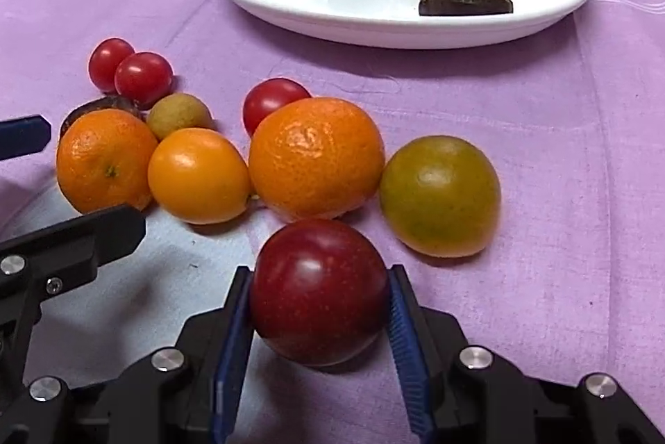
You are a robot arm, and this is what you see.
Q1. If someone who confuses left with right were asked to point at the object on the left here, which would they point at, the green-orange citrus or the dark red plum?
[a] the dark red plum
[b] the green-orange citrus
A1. b

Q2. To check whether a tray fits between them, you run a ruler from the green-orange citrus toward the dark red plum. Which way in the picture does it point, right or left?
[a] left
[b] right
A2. a

